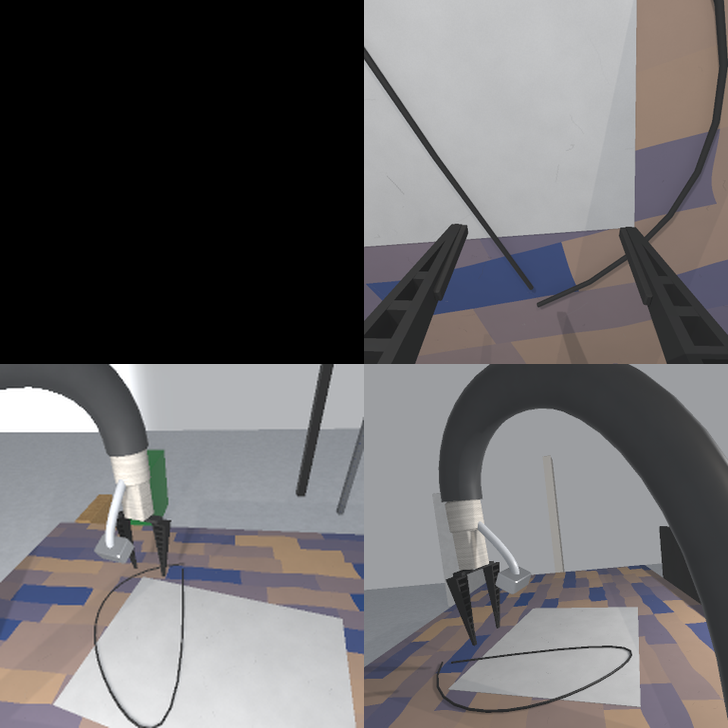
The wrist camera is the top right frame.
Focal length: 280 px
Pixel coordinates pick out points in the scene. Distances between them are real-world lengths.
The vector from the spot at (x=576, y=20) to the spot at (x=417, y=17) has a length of 3 inches.
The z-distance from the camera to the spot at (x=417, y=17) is 6 inches.
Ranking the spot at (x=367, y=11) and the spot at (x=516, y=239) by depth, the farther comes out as the spot at (x=516, y=239).
